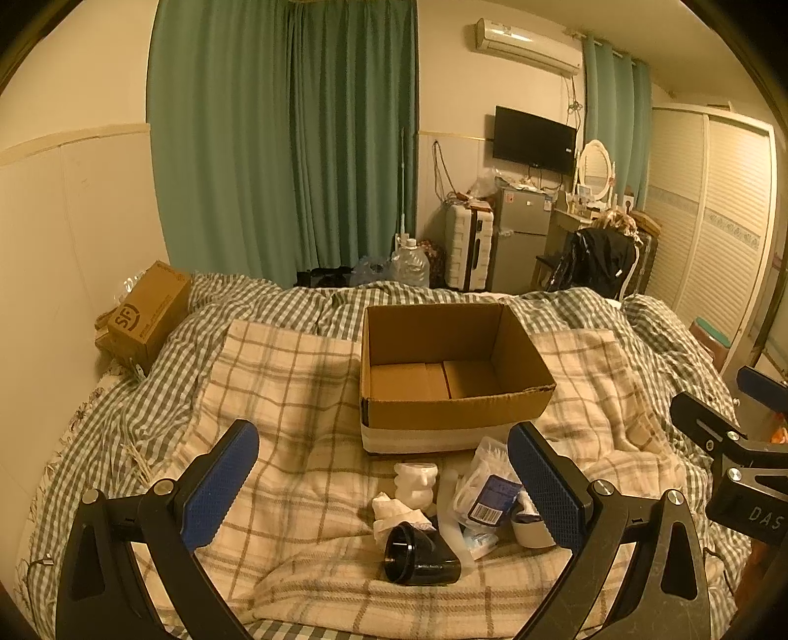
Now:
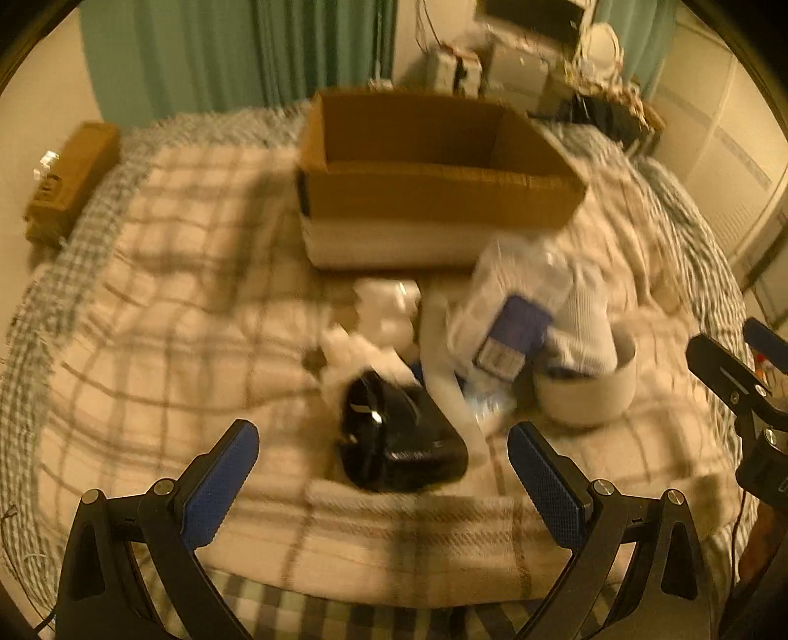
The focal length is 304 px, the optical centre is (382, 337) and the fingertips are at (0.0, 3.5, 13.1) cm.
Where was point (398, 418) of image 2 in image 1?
[421, 548]
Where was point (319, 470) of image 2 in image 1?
[371, 577]
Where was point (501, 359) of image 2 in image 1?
[485, 514]
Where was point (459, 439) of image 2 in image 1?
[457, 559]
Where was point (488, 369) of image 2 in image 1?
[478, 520]
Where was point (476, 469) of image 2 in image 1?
[467, 575]
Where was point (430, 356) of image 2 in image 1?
[443, 512]
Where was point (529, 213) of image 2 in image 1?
[512, 413]
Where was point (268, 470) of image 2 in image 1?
[340, 576]
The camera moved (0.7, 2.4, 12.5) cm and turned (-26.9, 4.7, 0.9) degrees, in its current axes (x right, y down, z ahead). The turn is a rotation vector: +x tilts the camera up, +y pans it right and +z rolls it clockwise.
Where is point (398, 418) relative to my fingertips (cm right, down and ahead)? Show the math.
In image 1: (421, 548)
Lens distortion: too large to triangulate
Estimated depth ≈ 13.5 cm
Right of the camera = (x - centre x) × depth / focal length = (398 - 382) × 13.5 / 304 = 0.7 cm
Down from the camera = (y - centre y) × depth / focal length = (418 - 337) × 13.5 / 304 = 3.6 cm
Offset = (right, down, depth) - fingertips = (0.7, 3.6, 13.5) - (0.0, 3.5, 13.1) = (0.7, 0.1, 0.4) cm
Between the fingers? yes
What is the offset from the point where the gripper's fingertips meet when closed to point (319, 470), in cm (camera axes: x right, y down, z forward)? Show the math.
In image 1: (371, 577)
Lens distortion: too large to triangulate
Estimated depth ≈ 15.1 cm
Right of the camera ≈ -3.4 cm
Down from the camera ≈ 7.2 cm
Offset = (right, down, depth) - fingertips = (-3.4, 7.2, 15.1) - (0.0, 3.5, 13.1) = (-3.4, 3.7, 2.0) cm
Between the fingers? no
